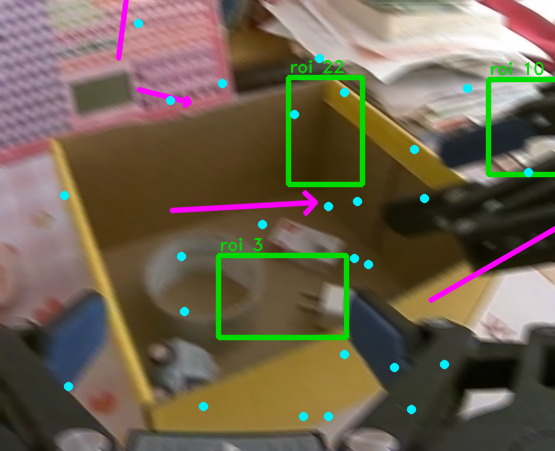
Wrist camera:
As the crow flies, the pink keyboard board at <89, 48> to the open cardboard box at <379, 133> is 0.326 m.
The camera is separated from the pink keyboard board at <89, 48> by 0.484 m.
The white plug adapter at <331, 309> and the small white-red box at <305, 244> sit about 0.074 m from each other.
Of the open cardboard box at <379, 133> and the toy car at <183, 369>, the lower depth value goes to the toy car.
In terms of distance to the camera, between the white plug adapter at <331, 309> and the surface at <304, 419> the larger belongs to the white plug adapter at <331, 309>.
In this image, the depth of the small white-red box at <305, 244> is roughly 0.403 m.
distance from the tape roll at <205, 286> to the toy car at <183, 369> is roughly 0.106 m
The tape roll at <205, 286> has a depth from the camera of 0.378 m.
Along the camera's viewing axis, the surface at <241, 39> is 0.645 m out.
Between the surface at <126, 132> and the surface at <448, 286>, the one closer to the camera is the surface at <448, 286>.
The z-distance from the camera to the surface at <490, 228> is 0.150 m.
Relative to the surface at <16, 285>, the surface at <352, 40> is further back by 0.214 m.
